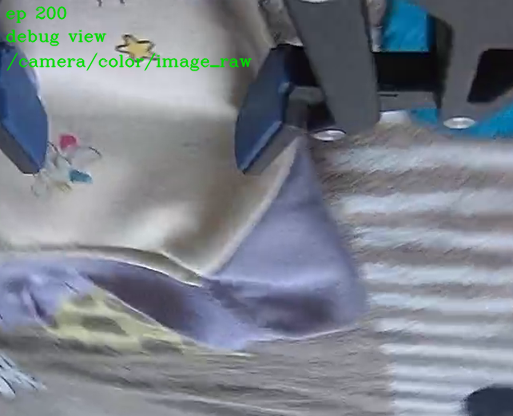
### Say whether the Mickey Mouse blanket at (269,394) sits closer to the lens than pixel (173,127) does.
nope

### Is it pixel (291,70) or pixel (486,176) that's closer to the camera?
pixel (291,70)

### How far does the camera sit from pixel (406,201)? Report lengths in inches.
8.2 inches

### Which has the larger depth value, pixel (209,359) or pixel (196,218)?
pixel (209,359)

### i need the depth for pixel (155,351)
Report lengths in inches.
14.4 inches

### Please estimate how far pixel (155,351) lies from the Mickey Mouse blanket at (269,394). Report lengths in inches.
3.1 inches

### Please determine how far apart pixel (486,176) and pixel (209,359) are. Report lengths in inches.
8.8 inches

